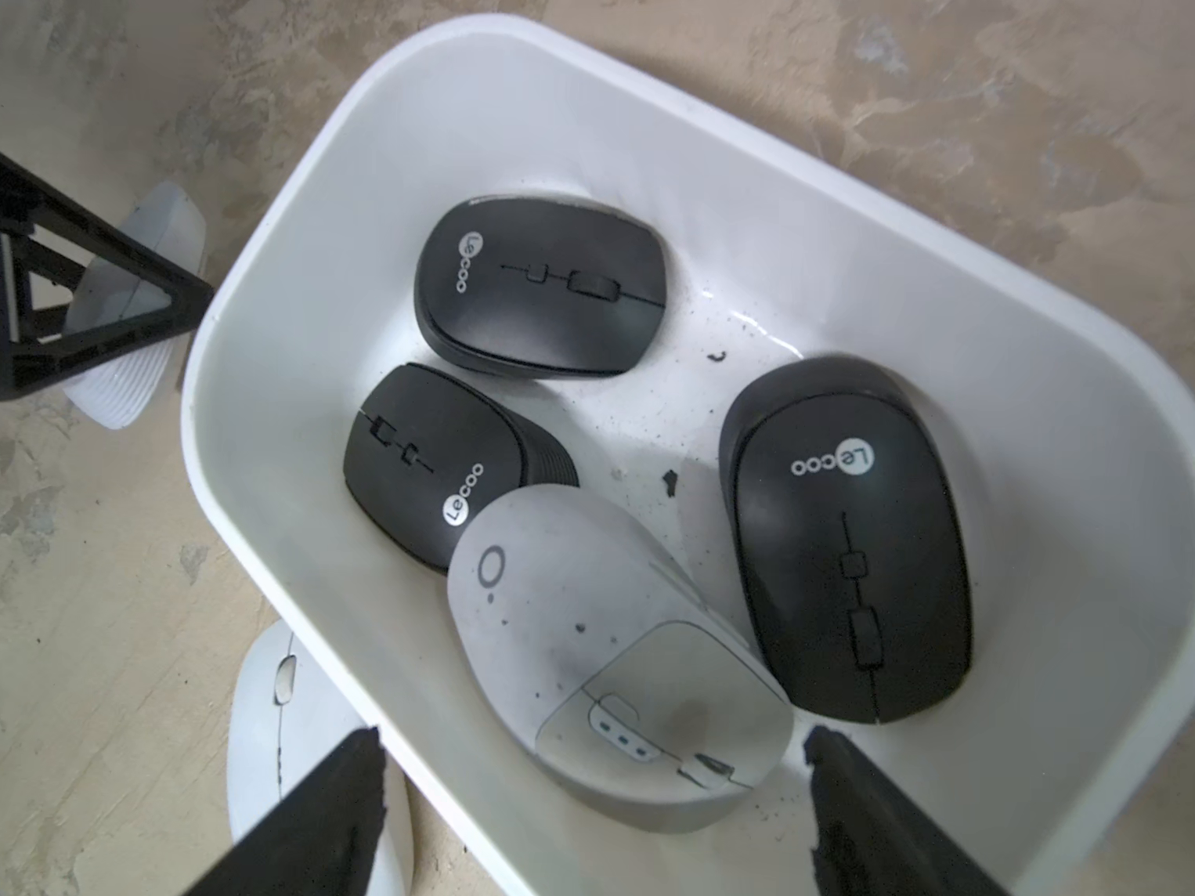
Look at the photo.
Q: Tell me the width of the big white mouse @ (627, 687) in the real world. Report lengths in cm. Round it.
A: 6 centimetres
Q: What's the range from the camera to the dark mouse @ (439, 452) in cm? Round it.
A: 18 centimetres
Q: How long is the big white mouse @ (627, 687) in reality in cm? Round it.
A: 10 centimetres
